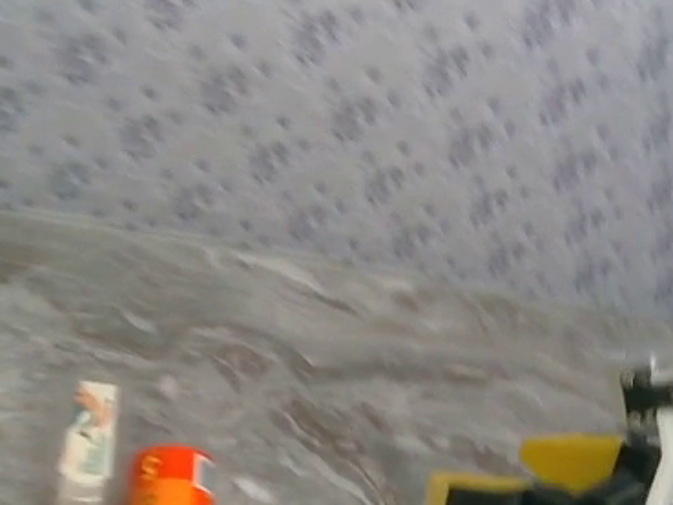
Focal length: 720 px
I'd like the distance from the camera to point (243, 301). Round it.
about 26 inches

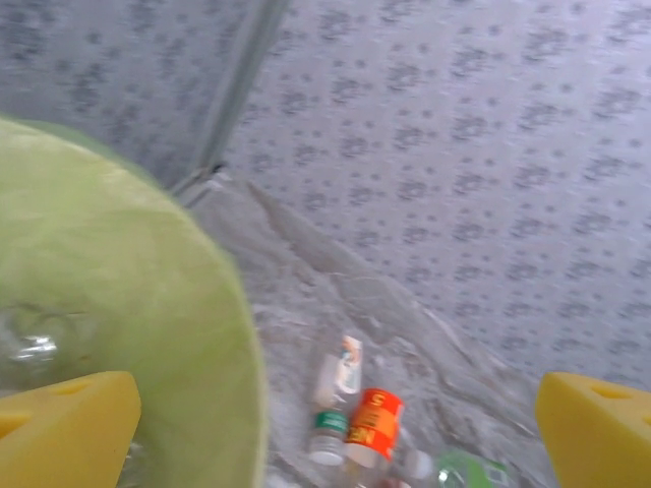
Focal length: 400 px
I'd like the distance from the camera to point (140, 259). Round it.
about 9 inches

